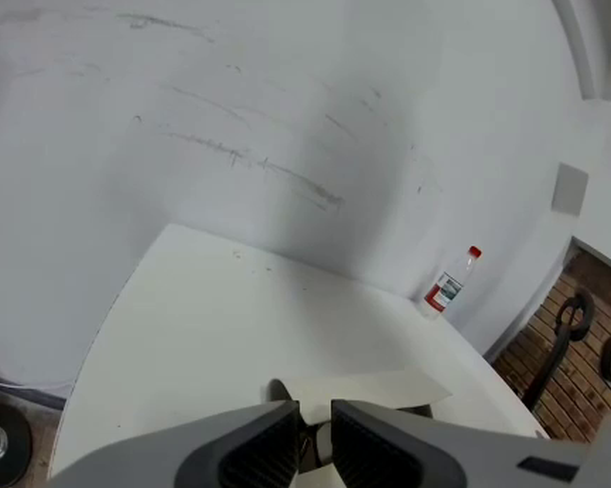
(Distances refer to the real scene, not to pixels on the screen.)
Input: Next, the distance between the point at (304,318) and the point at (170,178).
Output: approximately 30.2 cm
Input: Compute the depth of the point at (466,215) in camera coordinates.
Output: approximately 54.7 cm
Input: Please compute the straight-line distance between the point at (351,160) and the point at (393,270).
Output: approximately 30.5 cm
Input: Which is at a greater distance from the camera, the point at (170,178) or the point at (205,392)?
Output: the point at (170,178)
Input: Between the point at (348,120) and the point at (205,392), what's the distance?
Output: approximately 43.3 cm
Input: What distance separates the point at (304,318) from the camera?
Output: approximately 26.7 cm
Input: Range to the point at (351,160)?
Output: approximately 39.5 cm
